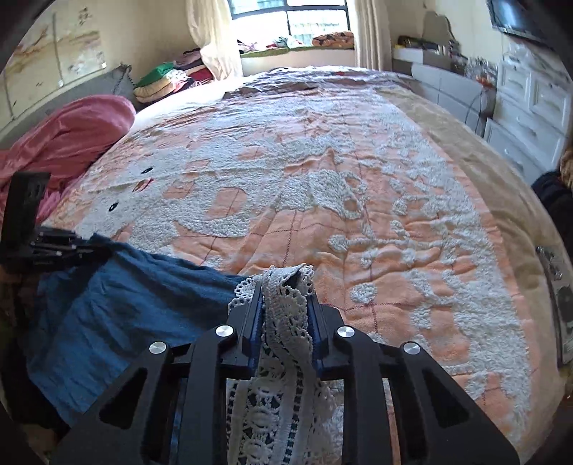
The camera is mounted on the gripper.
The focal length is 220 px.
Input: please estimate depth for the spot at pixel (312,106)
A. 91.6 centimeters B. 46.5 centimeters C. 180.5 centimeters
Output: B.
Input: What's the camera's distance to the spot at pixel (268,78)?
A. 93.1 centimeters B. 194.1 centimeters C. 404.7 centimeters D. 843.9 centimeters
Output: A.
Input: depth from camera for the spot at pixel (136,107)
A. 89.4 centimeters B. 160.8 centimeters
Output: B.
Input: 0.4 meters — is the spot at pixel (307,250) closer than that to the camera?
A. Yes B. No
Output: A.
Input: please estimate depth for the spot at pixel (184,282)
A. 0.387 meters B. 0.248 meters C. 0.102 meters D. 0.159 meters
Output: D.
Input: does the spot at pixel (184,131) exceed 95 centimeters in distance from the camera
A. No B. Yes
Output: A.
